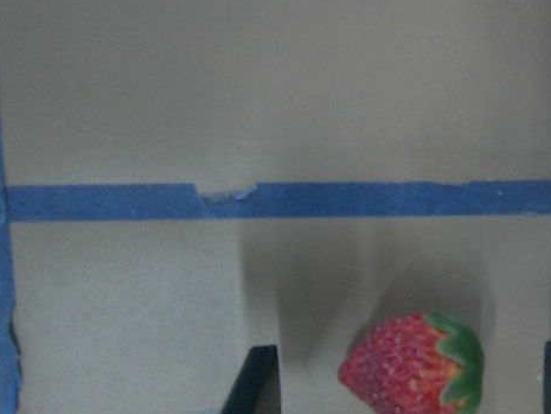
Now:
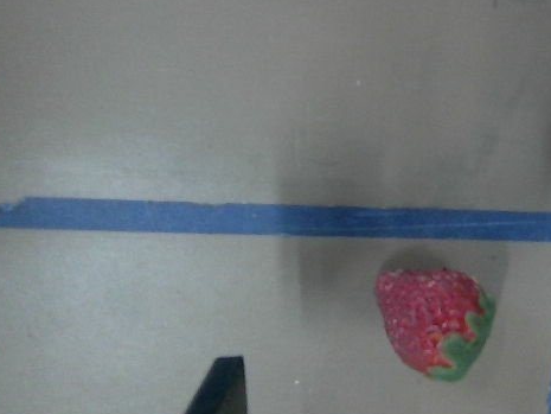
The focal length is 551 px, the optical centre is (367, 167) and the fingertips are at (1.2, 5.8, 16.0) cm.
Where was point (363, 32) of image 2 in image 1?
out of view
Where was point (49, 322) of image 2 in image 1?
[281, 315]
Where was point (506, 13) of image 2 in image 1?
out of view
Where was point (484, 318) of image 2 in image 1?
out of view
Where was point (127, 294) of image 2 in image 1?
[364, 286]
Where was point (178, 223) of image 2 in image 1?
[419, 205]
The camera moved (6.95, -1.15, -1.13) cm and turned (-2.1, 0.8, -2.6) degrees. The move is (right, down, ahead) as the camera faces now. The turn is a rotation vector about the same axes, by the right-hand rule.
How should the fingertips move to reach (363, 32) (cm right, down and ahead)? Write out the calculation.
Same point in image 1: out of view, so can't triangulate
Estimated depth: about 15.9 cm
Right of the camera = (x - centre x) * depth / focal length = (363 - 367) * 15.9 / 551 = -0.1 cm
Down from the camera = (y - centre y) * depth / focal length = (32 - 167) * 15.9 / 551 = -3.9 cm
From the fingertips = (right, down, depth) - fingertips = (-0.1, -3.9, 15.9) - (1.2, 5.8, 16.0) = (-1.3, -9.7, -0.1) cm
Would the fingertips close on that exact spot? no
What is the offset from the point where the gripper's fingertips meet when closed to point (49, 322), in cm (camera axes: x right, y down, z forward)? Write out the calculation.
Same point in image 1: (281, 315)
Lens distortion: small
With the camera's turn undone = (281, 315) rotated by (2.1, -0.8, 2.6) degrees = (268, 290)
Disparity in x = 268 - 49 = 219 px
Pixels from centre = 268 - 367 = -99 px
Depth = (focal length * move right - pixels from centre * move ahead) / disparity = (551 * 6.95 - (-99) * (-1.13)) / 219 = (3829.45 - 111.87) / 219 = 3717.58 / 219 = 17.0 cm
Right of the camera = (x - centre x) * depth / focal length = (49 - 367) * 17.0 / 551 = -9.8 cm
Down from the camera = (y - centre y) * depth / focal length = (322 - 167) * 17.0 / 551 = 4.8 cm
From the fingertips = (right, down, depth) - fingertips = (-9.8, 4.8, 17.0) - (1.2, 5.8, 16.0) = (-11.0, -1.0, 1.0) cm
Would the fingertips close on that exact spot? no
